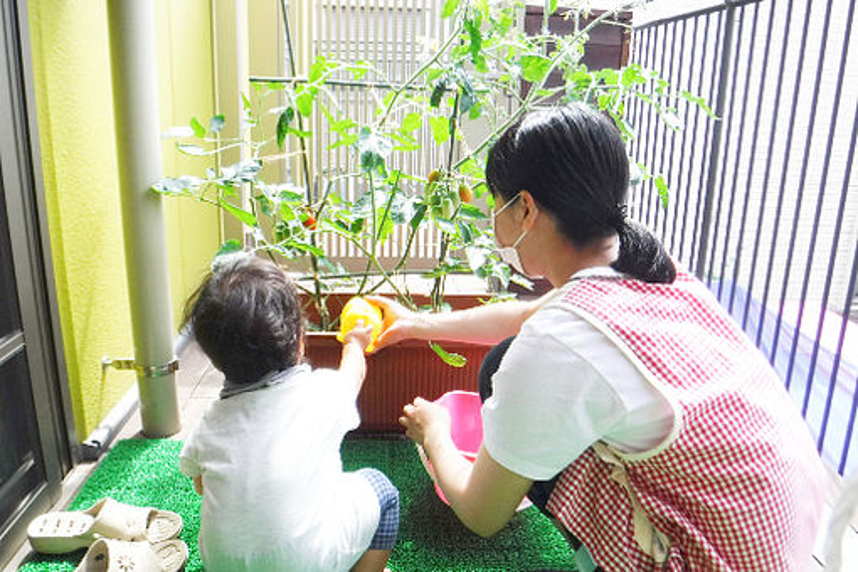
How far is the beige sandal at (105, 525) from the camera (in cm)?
117.5
